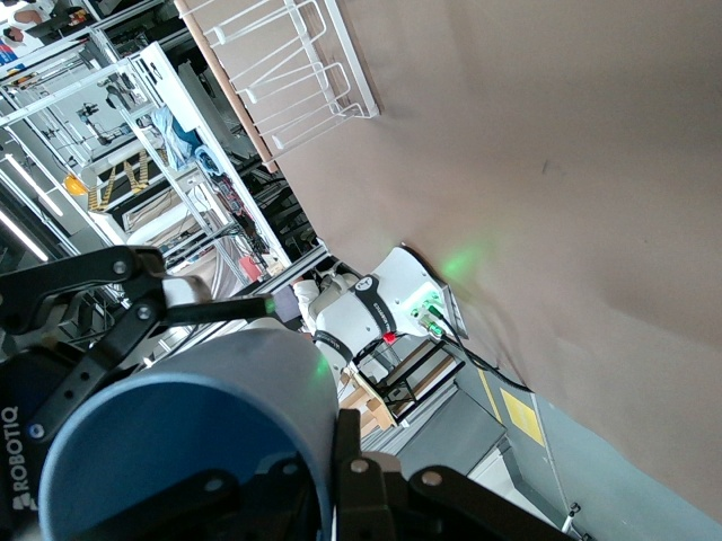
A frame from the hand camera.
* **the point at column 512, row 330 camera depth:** 77.0 centimetres
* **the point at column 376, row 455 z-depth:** 13.3 centimetres
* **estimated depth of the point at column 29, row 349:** 20.0 centimetres
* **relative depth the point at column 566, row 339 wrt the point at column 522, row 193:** 11.4 centimetres
